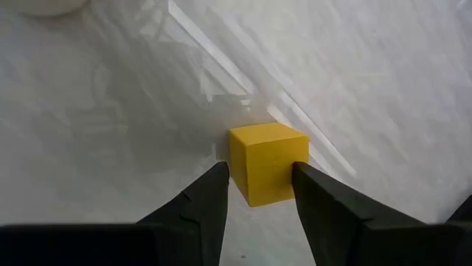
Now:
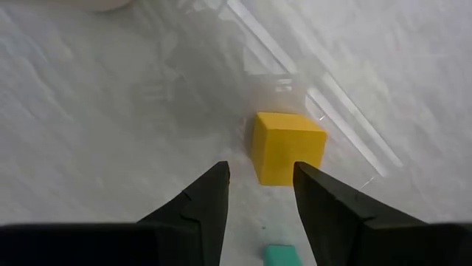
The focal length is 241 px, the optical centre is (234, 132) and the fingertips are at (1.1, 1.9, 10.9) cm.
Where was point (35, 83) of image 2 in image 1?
out of view
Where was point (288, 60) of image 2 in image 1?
[245, 79]
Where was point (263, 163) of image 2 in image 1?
[248, 183]
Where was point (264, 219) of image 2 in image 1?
[243, 247]
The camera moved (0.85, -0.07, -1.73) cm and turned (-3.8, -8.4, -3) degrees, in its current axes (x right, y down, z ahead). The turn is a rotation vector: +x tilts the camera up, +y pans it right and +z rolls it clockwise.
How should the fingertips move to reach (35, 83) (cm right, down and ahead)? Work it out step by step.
In image 1: out of view, so can't triangulate
Estimated depth ≈ 12.7 cm
Right of the camera ≈ -10.7 cm
Down from the camera ≈ -2.6 cm
From the fingertips = (right, down, depth) − fingertips = (-10.7, -2.6, 12.7) − (1.1, 1.9, 10.9) = (-11.8, -4.5, 1.8) cm
Would closing now pinch that exact spot? no
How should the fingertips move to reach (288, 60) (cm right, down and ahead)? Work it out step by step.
In image 1: (245, 79)
Lens distortion: small
Without the rotation = (245, 79) rotated by (3.8, 8.4, 3) degrees = (285, 62)
Disparity in x = 285 − 288 = -3 px, too small to triangulate
Estimated depth ≈ 13.7 cm
Right of the camera = (x − centre x) × depth / focal length = (288 − 234) × 13.7 / 241 = 3.1 cm
Down from the camera = (y − centre y) × depth / focal length = (60 − 132) × 13.7 / 241 = -4.1 cm
From the fingertips = (right, down, depth) − fingertips = (3.1, -4.1, 13.7) − (1.1, 1.9, 10.9) = (2.0, -6.0, 2.8) cm
Would closing now pinch that exact spot? no
